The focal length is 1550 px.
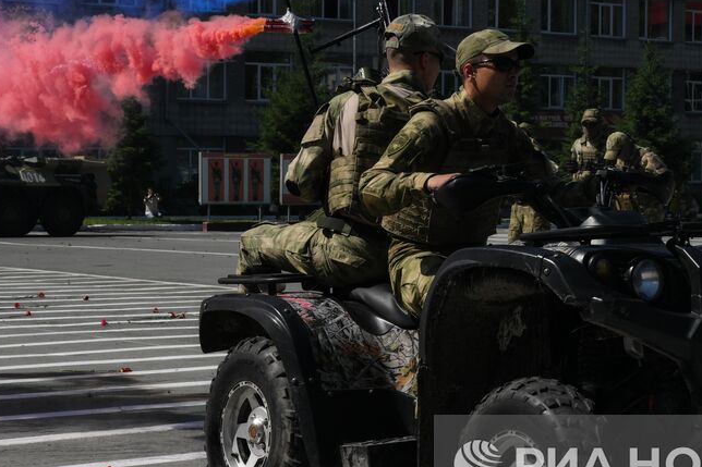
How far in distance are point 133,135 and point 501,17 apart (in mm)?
18386

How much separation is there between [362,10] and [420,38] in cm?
5320

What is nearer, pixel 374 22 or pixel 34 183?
pixel 374 22

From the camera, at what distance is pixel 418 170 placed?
242 inches

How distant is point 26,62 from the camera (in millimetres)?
31737

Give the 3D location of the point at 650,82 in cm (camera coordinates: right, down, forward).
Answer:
(1169, -591, 6004)

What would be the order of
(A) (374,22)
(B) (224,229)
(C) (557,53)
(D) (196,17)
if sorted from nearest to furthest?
(A) (374,22), (D) (196,17), (B) (224,229), (C) (557,53)

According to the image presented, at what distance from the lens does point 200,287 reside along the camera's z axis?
2213cm

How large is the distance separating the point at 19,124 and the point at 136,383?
70.6 feet

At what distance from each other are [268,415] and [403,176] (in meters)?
1.30

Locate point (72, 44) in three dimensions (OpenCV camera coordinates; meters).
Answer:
(-5.73, -3.91, 32.17)

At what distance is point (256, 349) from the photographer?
6.76 m

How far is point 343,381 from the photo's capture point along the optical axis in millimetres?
6409

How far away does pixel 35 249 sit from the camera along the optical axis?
3376 centimetres

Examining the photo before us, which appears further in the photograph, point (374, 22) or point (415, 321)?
point (374, 22)

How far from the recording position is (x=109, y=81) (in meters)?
32.8

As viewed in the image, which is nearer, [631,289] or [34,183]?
[631,289]

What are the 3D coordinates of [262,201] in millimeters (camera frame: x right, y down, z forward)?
(-2812, -1012, 49583)

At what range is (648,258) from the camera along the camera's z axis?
17.3 feet

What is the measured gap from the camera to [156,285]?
74.4 ft

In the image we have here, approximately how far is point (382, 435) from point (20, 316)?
11.7 m

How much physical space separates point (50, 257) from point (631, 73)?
43108 mm

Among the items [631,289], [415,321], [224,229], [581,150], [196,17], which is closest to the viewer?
[631,289]
